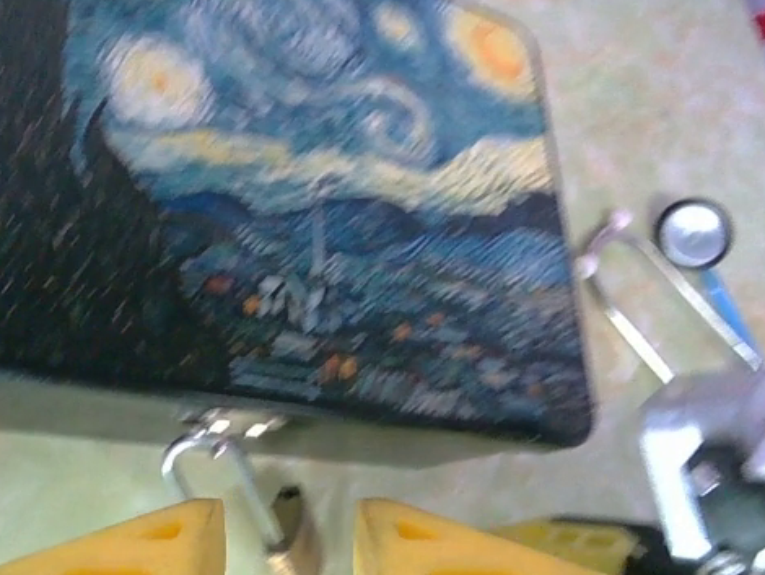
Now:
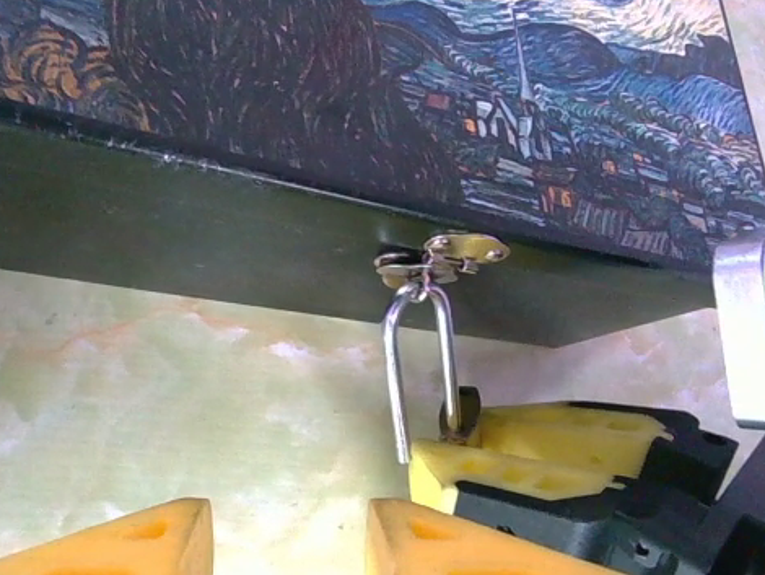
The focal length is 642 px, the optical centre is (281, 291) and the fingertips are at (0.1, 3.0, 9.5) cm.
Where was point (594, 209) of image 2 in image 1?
[377, 376]
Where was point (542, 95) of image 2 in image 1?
[335, 268]
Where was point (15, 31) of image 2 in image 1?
out of view
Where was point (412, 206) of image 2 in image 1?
[172, 393]
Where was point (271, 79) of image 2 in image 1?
[43, 279]
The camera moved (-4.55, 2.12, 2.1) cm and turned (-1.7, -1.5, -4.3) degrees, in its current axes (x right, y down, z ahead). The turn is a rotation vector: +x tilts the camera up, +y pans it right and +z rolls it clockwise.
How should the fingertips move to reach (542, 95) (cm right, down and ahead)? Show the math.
Same point in image 1: (335, 268)
Lens distortion: small
Corrected for the turn = (335, 268) rotated by (1.7, 1.5, 4.3) degrees = (354, 254)
Shift in x = 354 - 542 = -188 px
Pixels from centre = 354 - 281 = 73 px
Depth = (focal length * move right - pixels from centre * move ahead) / shift = (642 * (-4.55) - 73 * 2.1) / (-188) = (-2921.1 - 153.3) / (-188) = -3074.4 / (-188) = 16.4 cm
Right of the camera = (x - centre x) * depth / focal length = (542 - 281) * 16.4 / 642 = 6.7 cm
Down from the camera = (y - centre y) * depth / focal length = (95 - 291) * 16.4 / 642 = -5.0 cm
From the fingertips = (right, down, depth) - fingertips = (6.7, -5.0, 16.4) - (0.1, 3.0, 9.5) = (6.6, -8.0, 6.9) cm
Between the fingers? no
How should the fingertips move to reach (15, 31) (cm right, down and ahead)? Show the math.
Same point in image 1: out of view, so can't triangulate
Depth: about 11.2 cm
Right of the camera = (x - centre x) * depth / focal length = (15 - 281) * 11.2 / 642 = -4.6 cm
Down from the camera = (y - centre y) * depth / focal length = (31 - 291) * 11.2 / 642 = -4.5 cm
From the fingertips = (right, down, depth) - fingertips = (-4.6, -4.5, 11.2) - (0.1, 3.0, 9.5) = (-4.7, -7.5, 1.7) cm
Between the fingers? no
